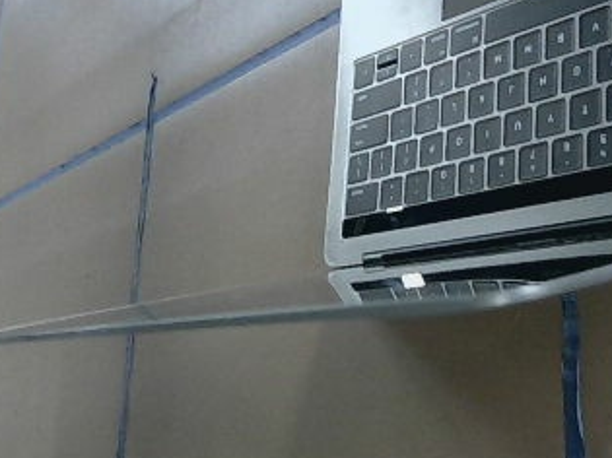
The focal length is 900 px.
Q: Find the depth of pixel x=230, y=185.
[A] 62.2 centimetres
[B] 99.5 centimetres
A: A
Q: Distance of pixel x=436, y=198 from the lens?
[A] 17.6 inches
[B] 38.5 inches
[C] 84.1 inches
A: A
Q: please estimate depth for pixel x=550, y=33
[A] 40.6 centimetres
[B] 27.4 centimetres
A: A
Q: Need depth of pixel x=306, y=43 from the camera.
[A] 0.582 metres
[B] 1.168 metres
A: A
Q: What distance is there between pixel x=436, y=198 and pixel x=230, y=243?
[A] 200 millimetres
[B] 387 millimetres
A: A
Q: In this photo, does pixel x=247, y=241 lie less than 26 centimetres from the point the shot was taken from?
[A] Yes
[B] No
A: B
